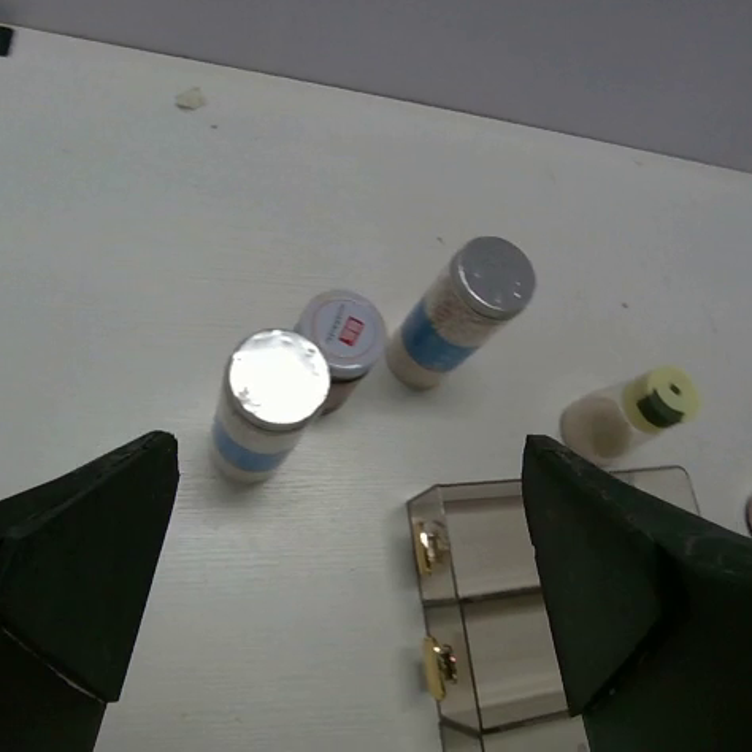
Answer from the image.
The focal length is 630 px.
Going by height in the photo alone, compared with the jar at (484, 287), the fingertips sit lower.
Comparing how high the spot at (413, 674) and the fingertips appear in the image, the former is lower.
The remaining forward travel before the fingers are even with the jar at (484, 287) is 221 mm.
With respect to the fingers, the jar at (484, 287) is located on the right.
